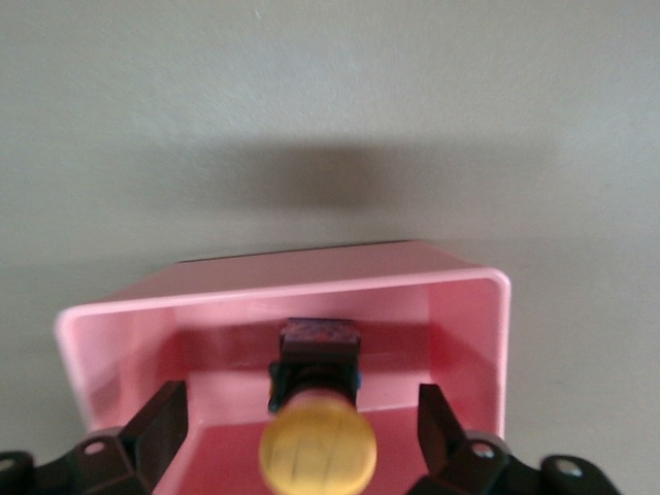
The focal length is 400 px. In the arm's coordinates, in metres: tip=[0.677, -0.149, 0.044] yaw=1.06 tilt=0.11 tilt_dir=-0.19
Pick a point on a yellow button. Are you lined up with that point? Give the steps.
Yellow button: pixel (319, 448)
Where the gripper would land: (306, 394)
Offset right in the picture ≈ 0.006 m
Offset up in the picture ≈ 0.004 m
Picture right, in the arm's axes = (cos(yaw), sin(yaw)) = (cos(1.06), sin(1.06)) = (0.489, 0.872)
Picture up, in the arm's axes = (-sin(yaw), cos(yaw)) = (-0.872, 0.489)
Move = offset right × picture right + offset up × picture up = 0.006 × (0.489, 0.872) + 0.004 × (-0.872, 0.489) = (-0.001, 0.007) m
Target = tip + move = (0.677, -0.149) + (-0.001, 0.007) = (0.676, -0.142) m
Distance to move = √((-0.001)² + 0.007²) = 0.007 m
Lined up (within 0.02 m)? 0.007 < 0.02, so yes
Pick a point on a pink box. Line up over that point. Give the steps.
Pink box: pixel (464, 340)
Where the gripper would land: (306, 394)
Offset right in the picture ≈ 0.068 m
Offset up in the picture ≈ 0.018 m
Picture right, in the arm's axes = (cos(yaw), sin(yaw)) = (cos(1.06), sin(1.06)) = (0.489, 0.872)
Picture up, in the arm's axes = (-sin(yaw), cos(yaw)) = (-0.872, 0.489)
Move = offset right × picture right + offset up × picture up = 0.068 × (0.489, 0.872) + 0.018 × (-0.872, 0.489) = (0.018, 0.068) m
Target = tip + move = (0.677, -0.149) + (0.018, 0.068) = (0.695, -0.081) m
Distance to move = √(0.018² + 0.068²) = 0.070 m
Lined up already (within 0.02 m)? 0.070 ≥ 0.02, so no
